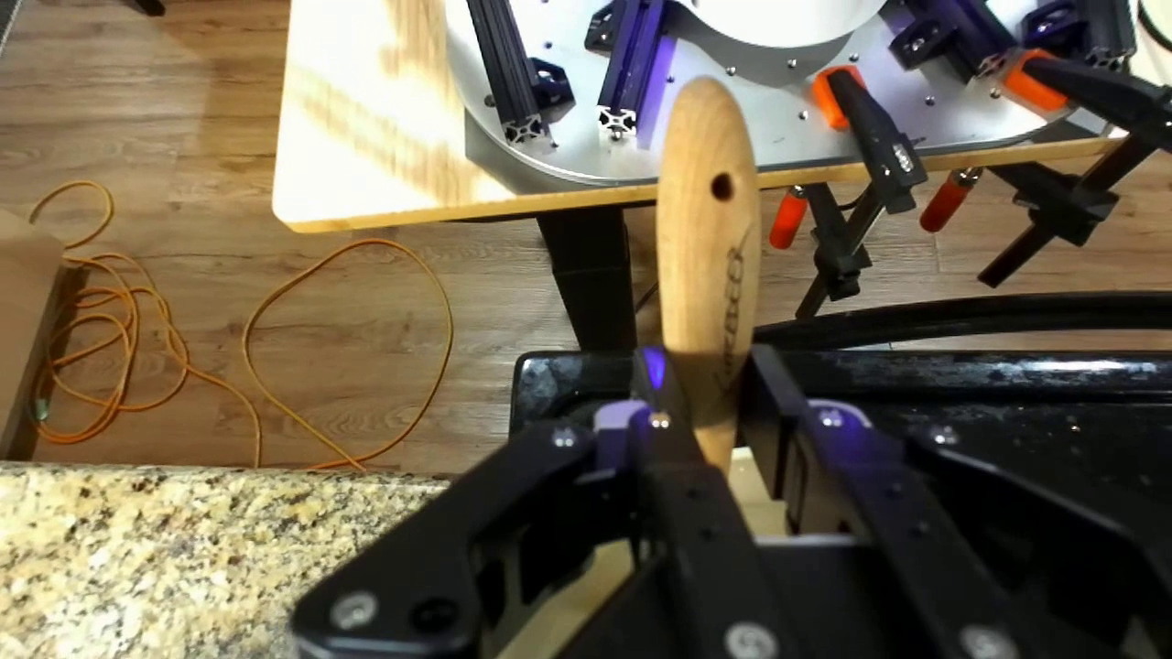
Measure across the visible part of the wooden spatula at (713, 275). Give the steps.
True size ≈ 2.3 cm
Opposite edges: (658, 275), (759, 275)
Size in the image = 759 − 658 = 101 px
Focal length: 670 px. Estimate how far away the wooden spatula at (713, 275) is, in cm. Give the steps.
Distance from the camera = focal length × true size / size in the image = 670 × 2.3 / 101 = 15.3 cm
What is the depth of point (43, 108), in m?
1.690
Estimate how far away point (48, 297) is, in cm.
143.3
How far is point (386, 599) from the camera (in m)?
0.084
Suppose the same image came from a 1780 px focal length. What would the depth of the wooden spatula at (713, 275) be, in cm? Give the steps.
Distance from the camera = focal length × true size / size in the image = 1780 × 2.3 / 101 = 40.5 cm
